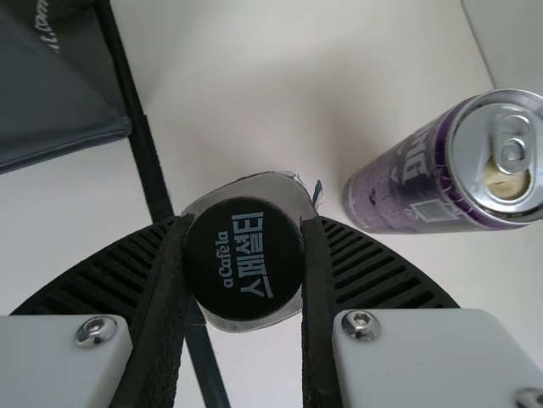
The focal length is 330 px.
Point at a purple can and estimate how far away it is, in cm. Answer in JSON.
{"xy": [467, 173], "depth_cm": 13.0}
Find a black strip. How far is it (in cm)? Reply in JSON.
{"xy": [144, 150], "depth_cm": 27.7}
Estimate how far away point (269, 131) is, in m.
0.284
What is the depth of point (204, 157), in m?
0.279
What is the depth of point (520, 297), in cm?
27.9
